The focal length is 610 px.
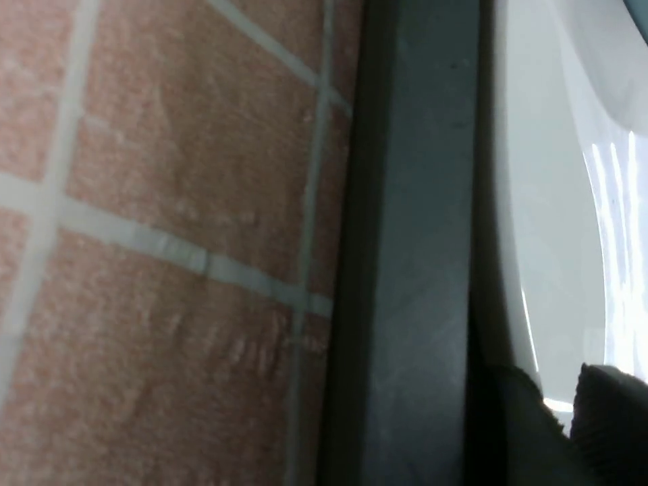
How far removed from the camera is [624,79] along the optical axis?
0.256 m

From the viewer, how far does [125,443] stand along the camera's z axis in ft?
0.224

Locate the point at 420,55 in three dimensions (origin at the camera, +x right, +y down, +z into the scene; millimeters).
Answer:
(16, -32, 104)

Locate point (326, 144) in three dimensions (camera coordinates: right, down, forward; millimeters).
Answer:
(0, -17, 103)

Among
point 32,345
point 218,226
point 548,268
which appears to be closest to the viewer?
point 32,345

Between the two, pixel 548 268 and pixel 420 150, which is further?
pixel 548 268

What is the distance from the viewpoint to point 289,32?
0.097 m

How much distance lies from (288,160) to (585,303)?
15.3 cm

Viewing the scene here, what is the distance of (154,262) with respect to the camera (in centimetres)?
7.3

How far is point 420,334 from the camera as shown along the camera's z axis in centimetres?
9.0

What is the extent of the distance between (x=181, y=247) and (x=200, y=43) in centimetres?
2.7

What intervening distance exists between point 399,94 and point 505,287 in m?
0.053

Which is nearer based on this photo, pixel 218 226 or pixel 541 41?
pixel 218 226

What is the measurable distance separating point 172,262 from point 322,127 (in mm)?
39

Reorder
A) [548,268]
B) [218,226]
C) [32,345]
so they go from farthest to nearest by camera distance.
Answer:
1. [548,268]
2. [218,226]
3. [32,345]

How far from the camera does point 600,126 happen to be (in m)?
0.241

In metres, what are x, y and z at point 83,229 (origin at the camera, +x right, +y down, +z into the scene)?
(-0.026, -0.001, 0.066)

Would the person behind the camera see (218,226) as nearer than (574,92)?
Yes

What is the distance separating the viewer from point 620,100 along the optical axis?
0.255 meters

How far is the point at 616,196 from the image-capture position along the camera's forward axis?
242 millimetres

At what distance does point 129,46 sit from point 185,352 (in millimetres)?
37

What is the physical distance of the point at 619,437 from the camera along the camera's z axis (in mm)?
98
